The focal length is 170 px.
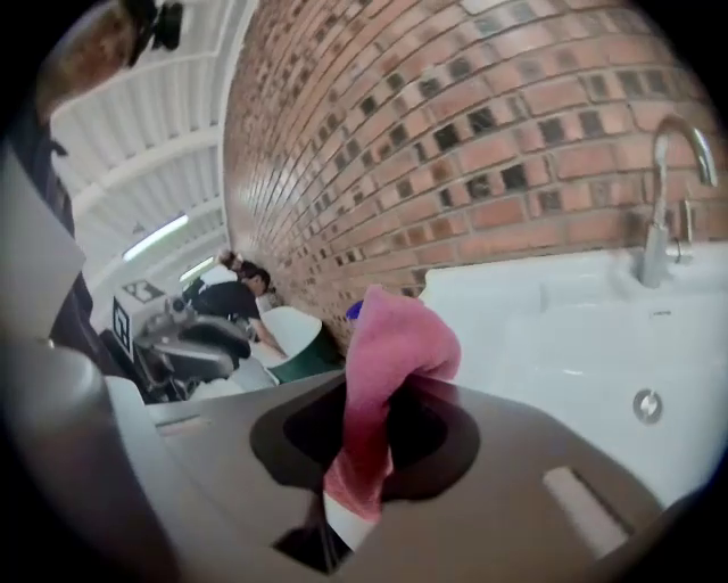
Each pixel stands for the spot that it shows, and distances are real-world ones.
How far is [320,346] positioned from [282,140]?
132.5cm

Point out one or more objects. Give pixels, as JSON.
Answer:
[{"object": "dispenser", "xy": [355, 310]}, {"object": "cloth", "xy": [387, 353]}]

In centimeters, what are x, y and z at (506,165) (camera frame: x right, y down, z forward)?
(26.3, -23.1, 22.8)

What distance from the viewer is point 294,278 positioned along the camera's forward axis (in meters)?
1.363

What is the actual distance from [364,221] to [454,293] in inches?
14.14

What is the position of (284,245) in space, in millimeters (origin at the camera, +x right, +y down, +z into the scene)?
(-576, -307, 1133)

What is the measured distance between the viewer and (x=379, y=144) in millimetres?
366

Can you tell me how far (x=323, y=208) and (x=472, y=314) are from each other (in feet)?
2.089

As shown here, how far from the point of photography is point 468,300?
326 millimetres

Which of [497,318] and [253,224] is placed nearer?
[497,318]

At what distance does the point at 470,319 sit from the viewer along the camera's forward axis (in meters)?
0.291

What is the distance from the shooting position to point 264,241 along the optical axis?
144.4 cm

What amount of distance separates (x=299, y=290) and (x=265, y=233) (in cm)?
57.6

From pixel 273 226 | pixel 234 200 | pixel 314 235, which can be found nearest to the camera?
pixel 314 235

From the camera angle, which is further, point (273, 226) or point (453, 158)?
point (273, 226)

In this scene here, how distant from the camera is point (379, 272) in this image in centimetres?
63.3

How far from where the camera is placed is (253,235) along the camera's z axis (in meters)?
1.662

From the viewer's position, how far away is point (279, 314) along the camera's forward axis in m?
2.006
